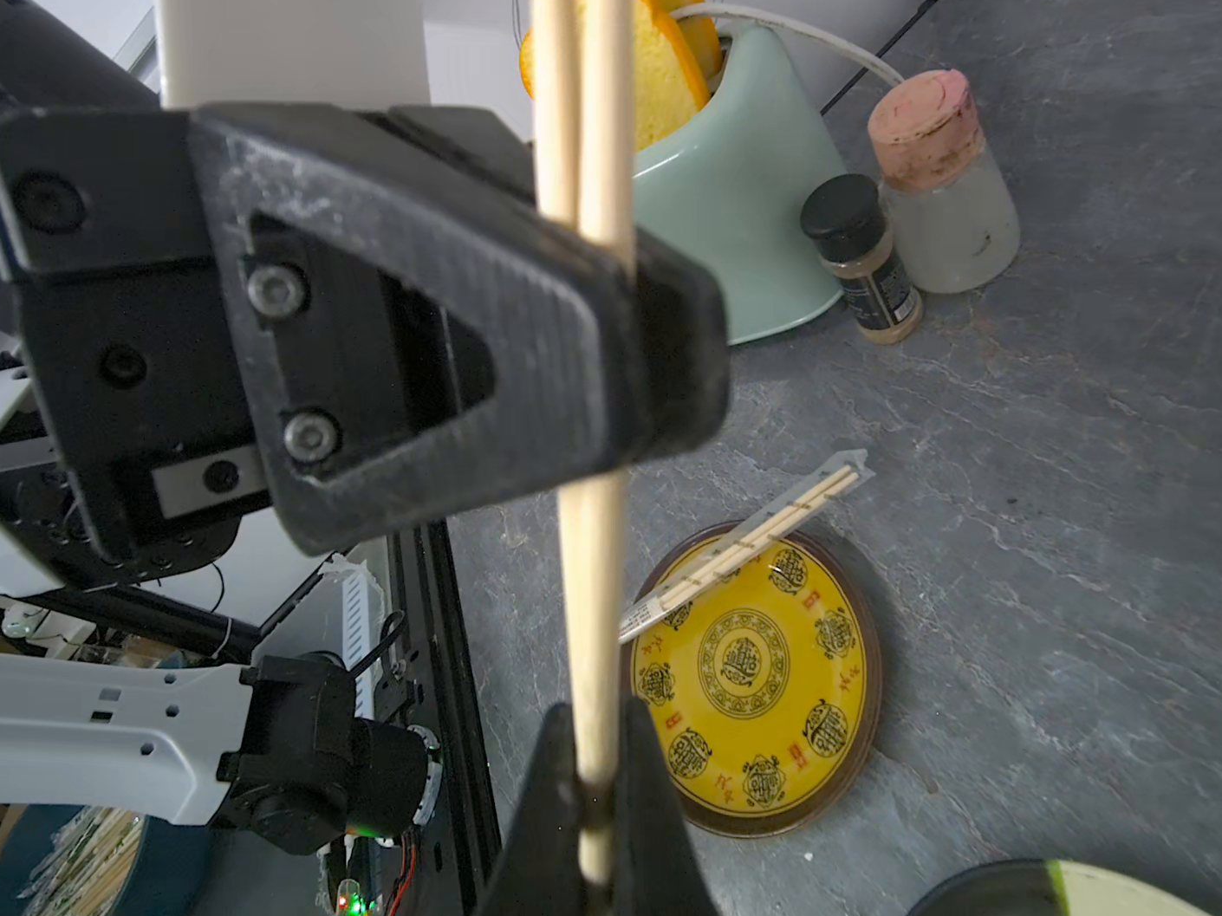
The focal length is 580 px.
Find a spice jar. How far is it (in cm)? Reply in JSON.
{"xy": [844, 221], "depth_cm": 30.8}
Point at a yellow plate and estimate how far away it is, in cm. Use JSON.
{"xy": [757, 669], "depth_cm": 31.9}
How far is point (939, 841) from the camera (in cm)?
24.2
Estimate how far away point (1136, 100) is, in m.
0.35
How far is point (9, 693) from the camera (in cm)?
27.7
